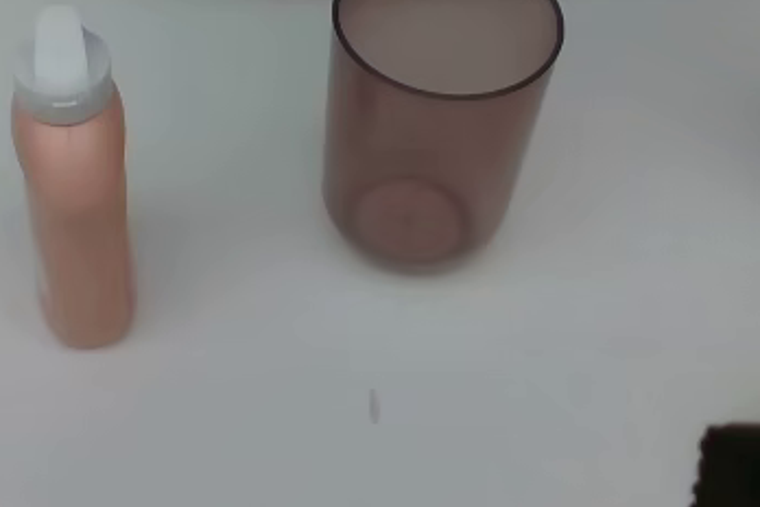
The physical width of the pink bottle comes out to three centimetres.
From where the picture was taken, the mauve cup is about forty-four centimetres away.
